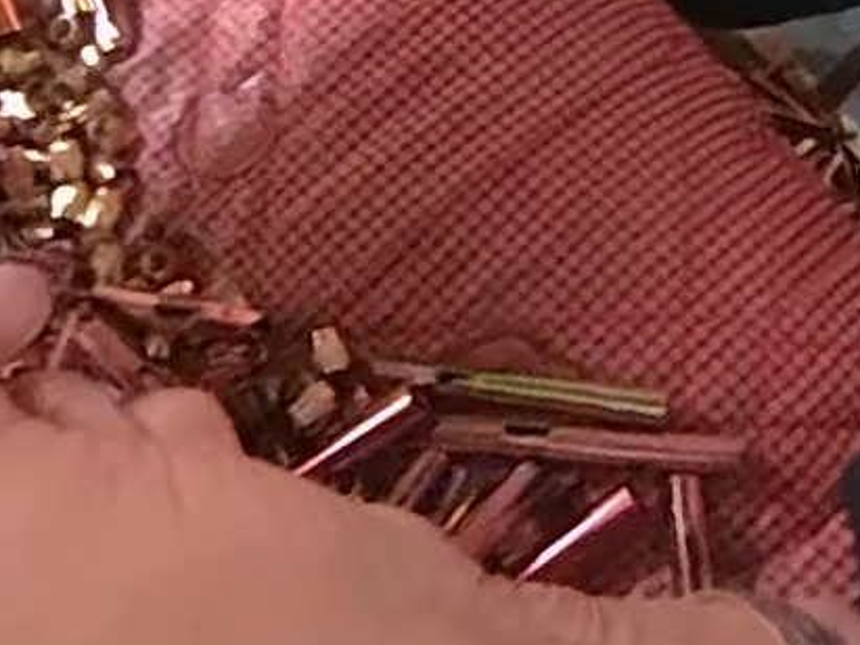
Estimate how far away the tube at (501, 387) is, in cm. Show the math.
Edge pixels: (370, 370), (671, 410)
Real span: about 5.9 cm
Span in pixels = sqrt((671 - 370)^2 + (410 - 370)^2) = 304 px
Focal length: about 1220 px
Distance from the camera = focal length * real span / span in pixels = 1220 * 5.9 / 304 = 23.7 cm
